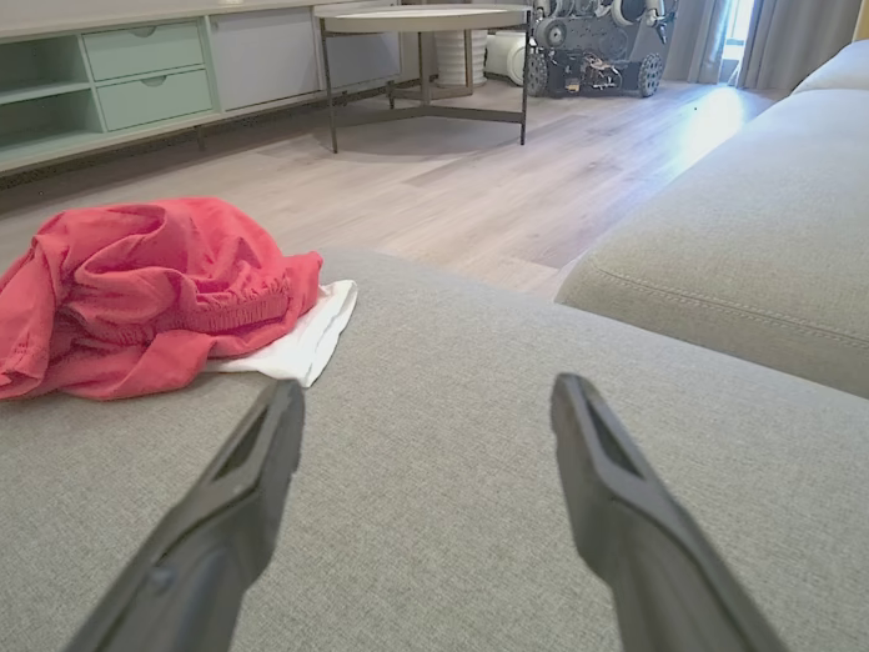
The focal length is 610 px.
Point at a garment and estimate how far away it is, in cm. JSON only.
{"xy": [147, 289], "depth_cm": 36.6}
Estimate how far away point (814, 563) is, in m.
0.245
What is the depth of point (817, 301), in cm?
51.8
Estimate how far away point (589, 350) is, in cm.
40.7
